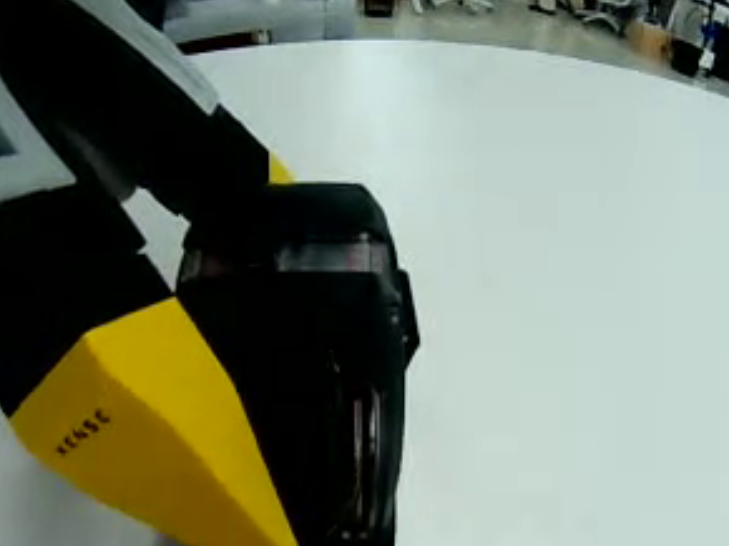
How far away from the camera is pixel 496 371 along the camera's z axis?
17.9 centimetres

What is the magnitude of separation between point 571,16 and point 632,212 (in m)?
5.167

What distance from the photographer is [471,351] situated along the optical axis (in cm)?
18.6

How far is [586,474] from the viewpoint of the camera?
0.486 ft

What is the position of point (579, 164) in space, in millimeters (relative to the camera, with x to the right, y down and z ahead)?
(132, -72, 310)

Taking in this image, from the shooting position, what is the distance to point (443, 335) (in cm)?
19.2

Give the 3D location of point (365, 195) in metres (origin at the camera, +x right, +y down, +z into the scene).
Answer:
(0.000, -0.016, 0.109)

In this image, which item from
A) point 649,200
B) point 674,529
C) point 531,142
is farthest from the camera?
point 531,142

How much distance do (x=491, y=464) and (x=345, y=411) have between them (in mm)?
80

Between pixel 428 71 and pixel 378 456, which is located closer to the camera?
pixel 378 456

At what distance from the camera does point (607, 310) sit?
0.680 feet

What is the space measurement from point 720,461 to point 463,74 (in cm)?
36.3

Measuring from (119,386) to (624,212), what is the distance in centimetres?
27.6

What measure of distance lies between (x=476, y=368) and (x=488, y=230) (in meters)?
0.087

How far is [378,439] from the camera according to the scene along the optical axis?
9.4 centimetres

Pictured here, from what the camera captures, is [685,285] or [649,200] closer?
[685,285]

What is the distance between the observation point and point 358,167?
0.950 ft

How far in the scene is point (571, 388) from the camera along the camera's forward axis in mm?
174

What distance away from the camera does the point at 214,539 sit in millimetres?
75

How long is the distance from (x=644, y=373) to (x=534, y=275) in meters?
0.063

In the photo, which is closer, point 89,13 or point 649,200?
point 89,13

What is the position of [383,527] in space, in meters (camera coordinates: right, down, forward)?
(0.005, 0.050, 0.098)

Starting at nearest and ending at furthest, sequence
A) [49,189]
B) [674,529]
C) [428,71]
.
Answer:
[49,189], [674,529], [428,71]
